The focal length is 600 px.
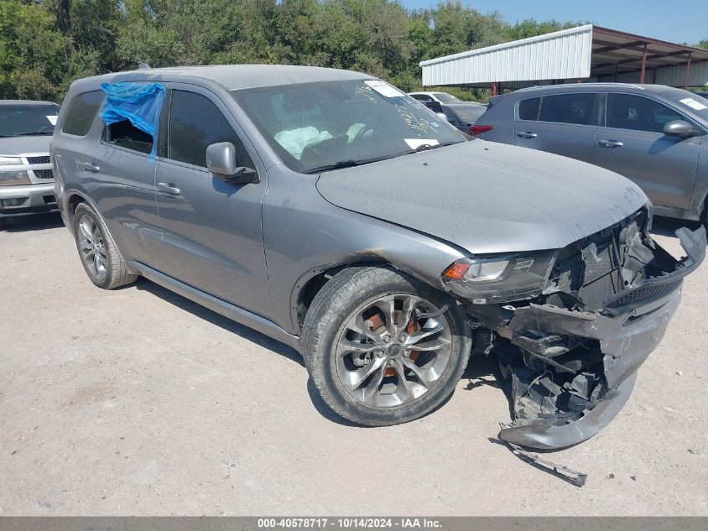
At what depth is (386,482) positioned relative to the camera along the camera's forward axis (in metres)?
2.93

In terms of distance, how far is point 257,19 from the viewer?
35340mm

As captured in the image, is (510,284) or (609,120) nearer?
(510,284)

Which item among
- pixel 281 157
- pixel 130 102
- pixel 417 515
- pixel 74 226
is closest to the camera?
pixel 417 515

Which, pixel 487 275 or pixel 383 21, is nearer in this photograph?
pixel 487 275

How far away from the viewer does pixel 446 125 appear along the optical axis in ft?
15.5

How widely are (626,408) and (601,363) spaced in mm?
579

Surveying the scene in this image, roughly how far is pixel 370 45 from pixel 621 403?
37.7 meters

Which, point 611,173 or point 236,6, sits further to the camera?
point 236,6

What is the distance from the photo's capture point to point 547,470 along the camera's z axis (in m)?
2.94

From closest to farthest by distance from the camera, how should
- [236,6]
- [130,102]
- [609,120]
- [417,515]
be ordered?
1. [417,515]
2. [130,102]
3. [609,120]
4. [236,6]

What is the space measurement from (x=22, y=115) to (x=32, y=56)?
17479 mm

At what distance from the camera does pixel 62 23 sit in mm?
26319

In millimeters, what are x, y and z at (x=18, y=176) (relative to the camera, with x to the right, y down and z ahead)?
(-4494, -1189, 8083)

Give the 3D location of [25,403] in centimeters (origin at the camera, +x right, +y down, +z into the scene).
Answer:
(-208, 87, 384)

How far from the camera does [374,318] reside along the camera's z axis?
3.23m

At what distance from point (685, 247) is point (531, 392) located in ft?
3.97

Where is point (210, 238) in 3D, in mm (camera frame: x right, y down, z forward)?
(-925, -173, 3908)

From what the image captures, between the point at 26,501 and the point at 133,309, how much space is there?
2.48 metres

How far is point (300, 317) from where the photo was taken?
354 centimetres

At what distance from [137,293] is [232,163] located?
267 cm

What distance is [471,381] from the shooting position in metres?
3.76

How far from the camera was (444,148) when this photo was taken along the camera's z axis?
416 cm
